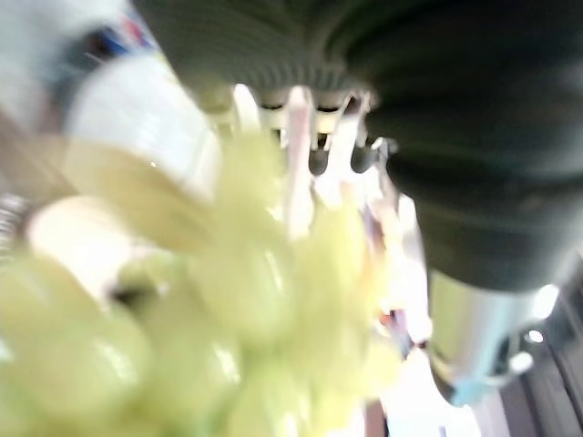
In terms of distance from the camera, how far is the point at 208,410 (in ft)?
0.217

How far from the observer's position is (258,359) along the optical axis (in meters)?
0.075

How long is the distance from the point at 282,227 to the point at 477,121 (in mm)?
45

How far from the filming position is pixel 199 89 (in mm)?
97

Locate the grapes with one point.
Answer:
(228, 299)

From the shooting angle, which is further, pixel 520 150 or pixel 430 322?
pixel 430 322

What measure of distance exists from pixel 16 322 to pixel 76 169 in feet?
0.150

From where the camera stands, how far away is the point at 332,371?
82 mm

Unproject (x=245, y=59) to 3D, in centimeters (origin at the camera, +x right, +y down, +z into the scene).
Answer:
(-1.3, -4.2, 6.9)

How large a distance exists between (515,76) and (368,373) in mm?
81

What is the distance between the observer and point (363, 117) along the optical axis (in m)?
0.072

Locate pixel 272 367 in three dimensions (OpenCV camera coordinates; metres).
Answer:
(-0.007, 0.035, 0.075)

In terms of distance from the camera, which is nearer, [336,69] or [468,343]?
[336,69]

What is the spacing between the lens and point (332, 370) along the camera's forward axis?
0.269 ft

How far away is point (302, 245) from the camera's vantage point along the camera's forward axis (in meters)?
0.078

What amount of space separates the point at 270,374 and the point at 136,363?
3.2 centimetres

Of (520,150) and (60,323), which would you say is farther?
(60,323)

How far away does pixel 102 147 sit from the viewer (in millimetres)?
104
